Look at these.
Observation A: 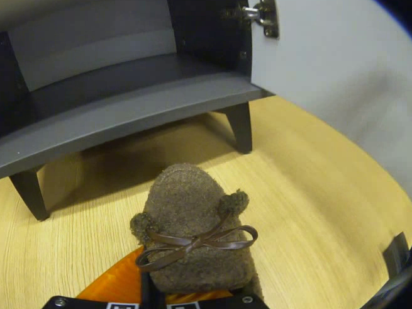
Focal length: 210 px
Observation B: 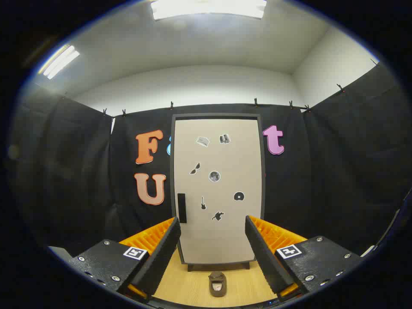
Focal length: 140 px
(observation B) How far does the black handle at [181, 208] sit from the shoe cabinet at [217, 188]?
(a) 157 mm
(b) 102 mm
a
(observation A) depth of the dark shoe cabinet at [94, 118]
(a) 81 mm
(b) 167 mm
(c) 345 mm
b
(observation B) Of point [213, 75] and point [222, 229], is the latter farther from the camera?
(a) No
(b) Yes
a
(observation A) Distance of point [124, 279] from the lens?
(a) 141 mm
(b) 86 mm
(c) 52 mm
b
